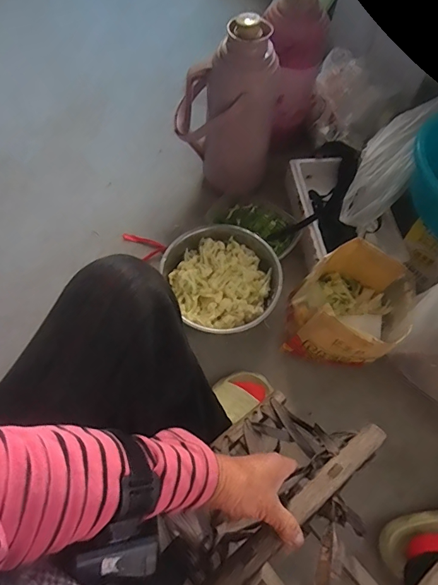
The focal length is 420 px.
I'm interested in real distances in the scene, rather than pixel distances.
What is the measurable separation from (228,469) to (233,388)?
0.355m

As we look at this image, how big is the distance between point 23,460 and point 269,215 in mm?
781

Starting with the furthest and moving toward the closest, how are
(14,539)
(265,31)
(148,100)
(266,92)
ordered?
(148,100) → (266,92) → (265,31) → (14,539)

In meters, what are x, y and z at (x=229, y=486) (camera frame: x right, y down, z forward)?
(0.010, 0.182, 0.391)

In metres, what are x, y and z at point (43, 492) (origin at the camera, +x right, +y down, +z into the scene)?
(-0.119, 0.135, 0.281)

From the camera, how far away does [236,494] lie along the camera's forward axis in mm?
390

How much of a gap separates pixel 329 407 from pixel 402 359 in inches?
6.74

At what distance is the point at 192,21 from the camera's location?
1259mm

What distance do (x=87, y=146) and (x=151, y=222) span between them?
0.972 ft

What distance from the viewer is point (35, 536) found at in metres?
0.277

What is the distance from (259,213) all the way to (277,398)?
46.2 centimetres

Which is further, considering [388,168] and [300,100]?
[300,100]

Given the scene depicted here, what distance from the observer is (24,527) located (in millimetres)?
271

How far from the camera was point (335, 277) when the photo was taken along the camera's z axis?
809 mm

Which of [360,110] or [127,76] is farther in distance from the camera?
[127,76]

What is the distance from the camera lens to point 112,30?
4.192 ft

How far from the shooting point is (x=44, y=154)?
1.033 meters

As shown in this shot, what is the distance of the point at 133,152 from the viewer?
109.9cm

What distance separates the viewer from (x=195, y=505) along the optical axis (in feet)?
1.232

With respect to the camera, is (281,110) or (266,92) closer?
(266,92)

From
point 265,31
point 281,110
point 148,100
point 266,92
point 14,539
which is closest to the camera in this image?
point 14,539

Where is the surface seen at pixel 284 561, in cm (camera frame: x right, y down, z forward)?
(10.5, 42.9, 66.5)

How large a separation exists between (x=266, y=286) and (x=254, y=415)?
291 millimetres
